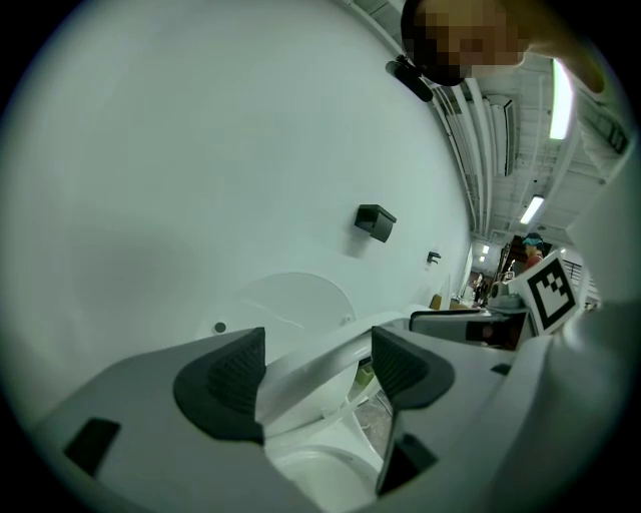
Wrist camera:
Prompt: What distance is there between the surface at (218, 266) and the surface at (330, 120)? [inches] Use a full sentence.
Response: A string stretched from the surface at (218, 266) to the surface at (330, 120) would measure 26.3 in.

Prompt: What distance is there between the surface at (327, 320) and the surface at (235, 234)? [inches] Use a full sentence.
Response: A string stretched from the surface at (327, 320) to the surface at (235, 234) would measure 13.9 in.

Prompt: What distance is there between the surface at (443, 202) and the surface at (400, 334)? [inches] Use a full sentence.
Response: A string stretched from the surface at (443, 202) to the surface at (400, 334) would measure 74.6 in.

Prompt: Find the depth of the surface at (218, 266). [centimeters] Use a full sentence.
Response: Relative to the camera, the surface at (218, 266) sits at a depth of 41.0 cm.

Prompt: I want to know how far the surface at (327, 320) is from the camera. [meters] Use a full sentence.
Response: Measured from the camera, the surface at (327, 320) is 0.291 m away.

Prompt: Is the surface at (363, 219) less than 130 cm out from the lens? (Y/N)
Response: Y

